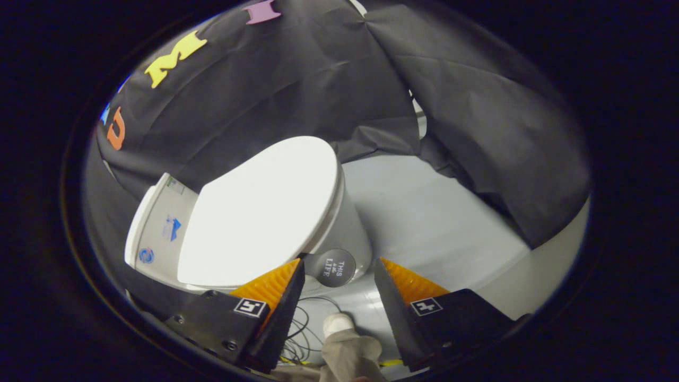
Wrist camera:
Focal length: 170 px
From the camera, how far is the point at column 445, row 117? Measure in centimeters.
40.9cm.

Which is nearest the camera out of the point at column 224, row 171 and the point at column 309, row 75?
The point at column 309, row 75.

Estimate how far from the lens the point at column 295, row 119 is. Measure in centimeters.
83.7cm.

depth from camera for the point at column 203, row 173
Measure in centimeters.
84.9cm.

